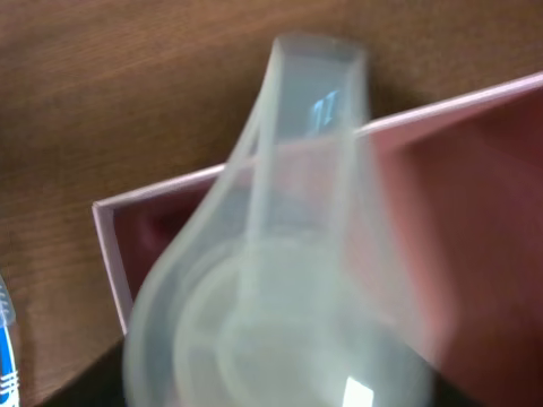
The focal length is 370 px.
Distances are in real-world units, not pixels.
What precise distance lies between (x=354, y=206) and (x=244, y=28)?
5.03 inches

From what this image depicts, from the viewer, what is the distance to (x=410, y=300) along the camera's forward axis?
21.5cm

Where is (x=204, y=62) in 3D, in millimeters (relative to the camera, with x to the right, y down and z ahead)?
(-41, -86, 222)

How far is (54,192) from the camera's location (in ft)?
0.690

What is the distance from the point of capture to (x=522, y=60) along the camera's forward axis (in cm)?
23.4

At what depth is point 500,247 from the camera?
21.8 centimetres

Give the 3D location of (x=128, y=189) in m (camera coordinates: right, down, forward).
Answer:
(-0.084, -0.008, 0.212)

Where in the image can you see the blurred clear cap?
(294, 239)

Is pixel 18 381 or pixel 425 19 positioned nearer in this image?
pixel 18 381

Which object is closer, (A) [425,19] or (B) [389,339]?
(B) [389,339]

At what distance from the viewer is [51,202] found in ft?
0.688

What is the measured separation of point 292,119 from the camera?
216mm

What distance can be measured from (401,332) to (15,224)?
0.232 m

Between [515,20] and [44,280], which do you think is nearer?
[44,280]

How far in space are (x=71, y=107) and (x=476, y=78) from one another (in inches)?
9.81

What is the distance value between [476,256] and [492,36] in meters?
0.139

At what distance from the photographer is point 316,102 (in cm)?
21.9

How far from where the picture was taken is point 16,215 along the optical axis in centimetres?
20.8
